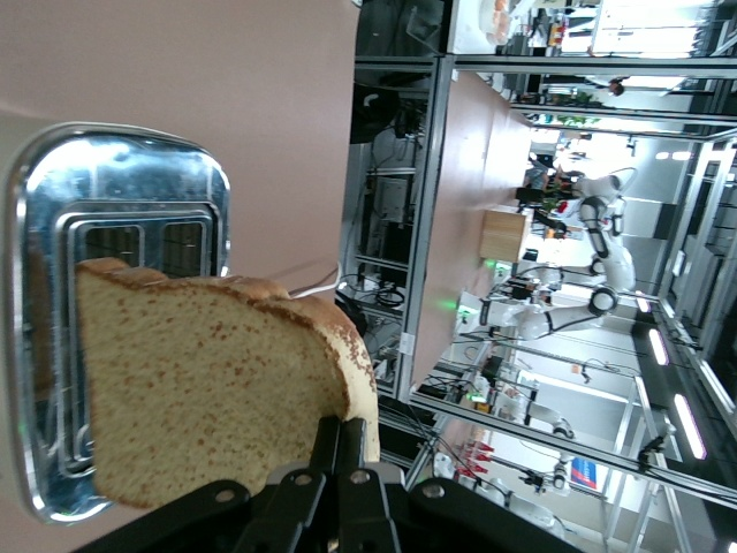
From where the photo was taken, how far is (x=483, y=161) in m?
1.964

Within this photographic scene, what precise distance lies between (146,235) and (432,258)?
4.363ft

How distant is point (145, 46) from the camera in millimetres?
437

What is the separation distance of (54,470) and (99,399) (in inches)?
4.24

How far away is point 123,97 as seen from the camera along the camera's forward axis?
1.403 ft

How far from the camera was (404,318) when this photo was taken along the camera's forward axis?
1.591m

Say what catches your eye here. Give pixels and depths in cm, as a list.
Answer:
- bread (207, 380): 17.0 cm

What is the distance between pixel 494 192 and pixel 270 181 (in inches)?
76.24

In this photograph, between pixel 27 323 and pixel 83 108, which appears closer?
pixel 27 323

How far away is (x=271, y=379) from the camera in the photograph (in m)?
0.161

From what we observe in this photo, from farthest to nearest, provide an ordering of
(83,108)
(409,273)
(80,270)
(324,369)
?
(409,273) → (83,108) → (80,270) → (324,369)

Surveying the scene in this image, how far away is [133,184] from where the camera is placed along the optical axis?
258mm

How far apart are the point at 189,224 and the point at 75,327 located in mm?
98

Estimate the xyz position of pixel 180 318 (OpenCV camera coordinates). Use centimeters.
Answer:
(-7.3, 1.5, 17.0)

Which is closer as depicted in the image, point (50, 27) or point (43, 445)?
point (43, 445)

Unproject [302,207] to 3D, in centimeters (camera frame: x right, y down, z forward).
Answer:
(-11.6, -11.8, 74.9)

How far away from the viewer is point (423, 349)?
1700mm

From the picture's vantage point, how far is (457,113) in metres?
1.470
